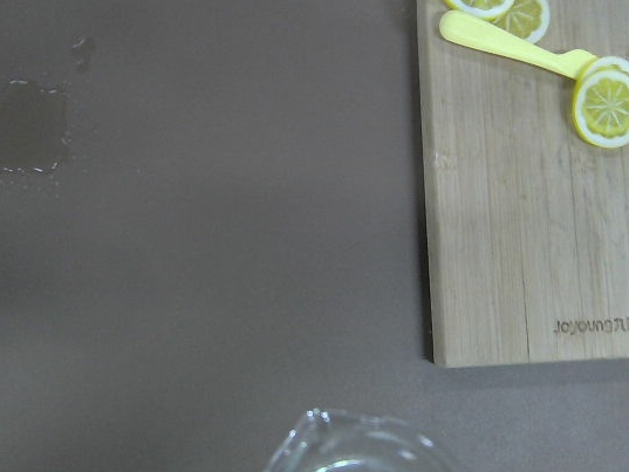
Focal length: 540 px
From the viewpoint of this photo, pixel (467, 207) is 0.39 meters away.
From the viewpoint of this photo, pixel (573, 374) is 0.41 meters away.
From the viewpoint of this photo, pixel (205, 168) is 0.37 meters away.
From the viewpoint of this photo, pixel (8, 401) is 0.33 meters away.
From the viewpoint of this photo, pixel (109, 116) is 0.36 meters away.
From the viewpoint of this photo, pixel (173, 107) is 0.37 meters away.
